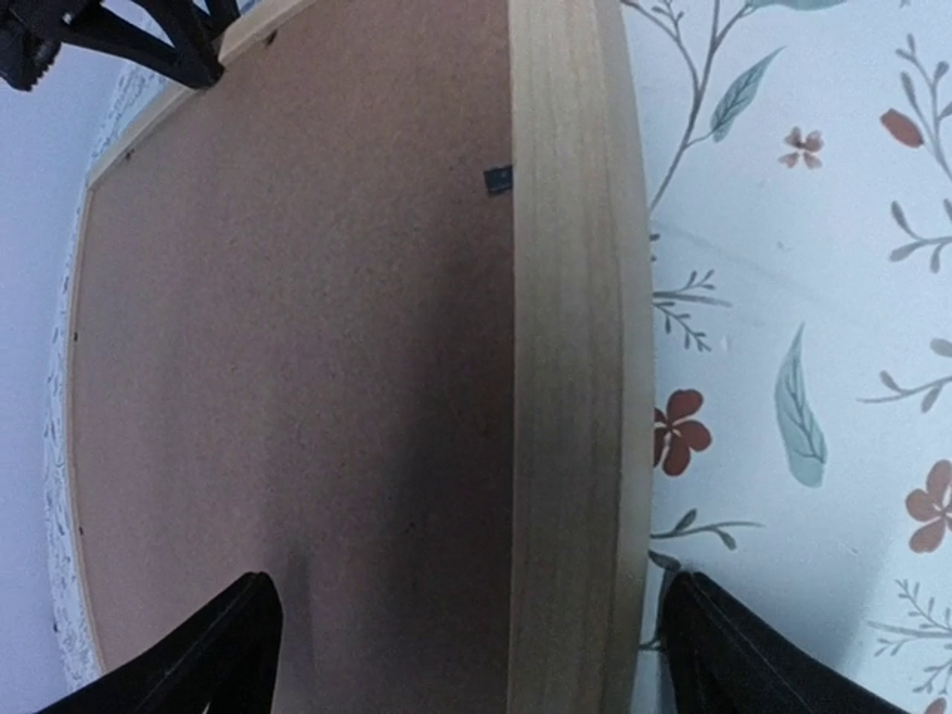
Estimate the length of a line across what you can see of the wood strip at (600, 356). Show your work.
Actual size ≈ 2.7 cm
Edge pixels: (517, 356), (652, 357)
Size in pixels = √((652 − 517)² + (357 − 356)²) = 135 px
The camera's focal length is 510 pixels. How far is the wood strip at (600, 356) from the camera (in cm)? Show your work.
Depth = focal length × actual size ÷ size in pixels = 510 × 2.7 ÷ 135 = 10.2 cm
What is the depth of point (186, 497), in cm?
17.1
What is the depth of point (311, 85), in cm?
14.8
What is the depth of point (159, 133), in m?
0.206
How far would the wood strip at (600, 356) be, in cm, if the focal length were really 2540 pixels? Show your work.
Depth = focal length × actual size ÷ size in pixels = 2540 × 2.7 ÷ 135 = 50.8 cm
